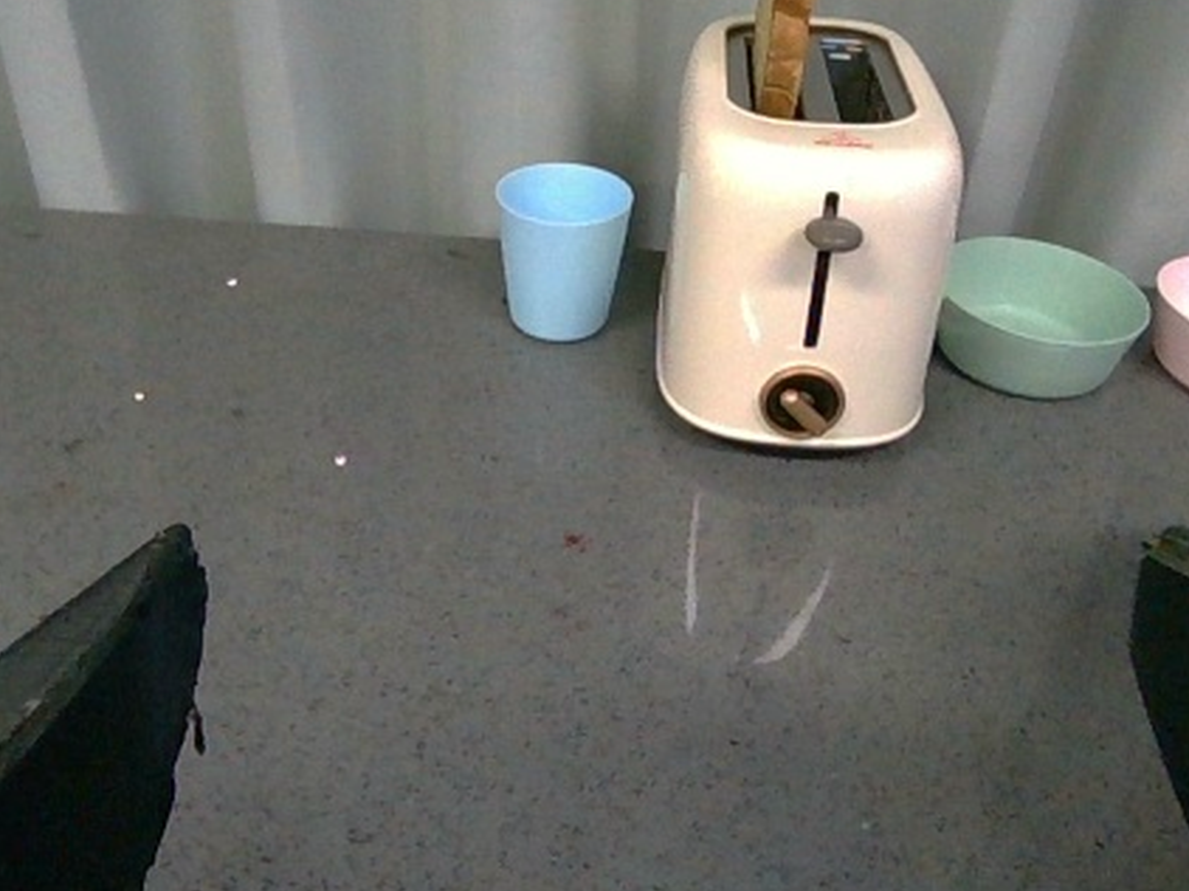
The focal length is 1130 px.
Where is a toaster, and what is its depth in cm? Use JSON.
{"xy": [818, 218], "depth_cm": 47.9}
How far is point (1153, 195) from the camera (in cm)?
67.9
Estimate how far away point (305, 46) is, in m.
0.695
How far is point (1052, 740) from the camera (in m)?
0.425
